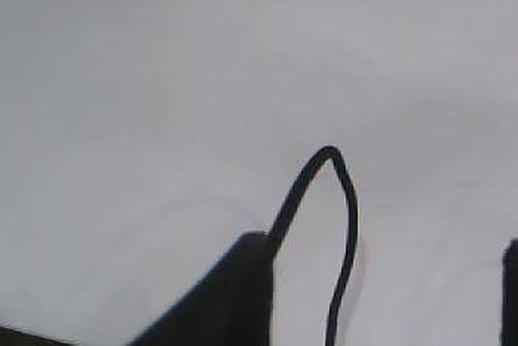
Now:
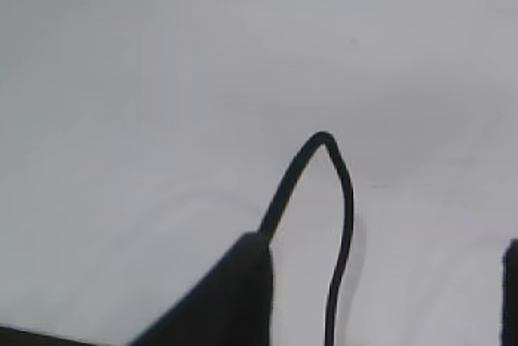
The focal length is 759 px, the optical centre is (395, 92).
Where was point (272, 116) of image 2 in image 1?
[281, 130]
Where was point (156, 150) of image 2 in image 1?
[165, 158]
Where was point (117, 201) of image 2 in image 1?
[124, 206]
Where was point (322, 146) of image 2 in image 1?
[329, 160]
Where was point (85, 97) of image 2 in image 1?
[97, 102]
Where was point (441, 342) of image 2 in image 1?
out of view
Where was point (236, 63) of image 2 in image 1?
[248, 76]
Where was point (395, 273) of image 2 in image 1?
[396, 293]
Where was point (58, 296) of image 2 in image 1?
[59, 298]
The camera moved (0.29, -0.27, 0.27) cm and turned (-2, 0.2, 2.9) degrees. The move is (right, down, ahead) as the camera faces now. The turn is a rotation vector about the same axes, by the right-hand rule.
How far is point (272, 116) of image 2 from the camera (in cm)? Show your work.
Same point in image 1: (281, 130)
Lens distortion: small
With the camera's turn undone = (281, 130) rotated by (2, -0.2, -2.9) degrees = (280, 109)
Parallax in x = 280 − 272 = 8 px, too small to triangulate
Depth by eye ≈ 30.3 cm
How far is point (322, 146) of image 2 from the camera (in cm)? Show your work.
Same point in image 1: (329, 160)
Lens distortion: small
With the camera's turn undone = (329, 160) rotated by (2, -0.2, -2.9) degrees = (329, 137)
Parallax in y = 137 − 146 = -9 px, too small to triangulate
Depth by eye ≈ 29.8 cm
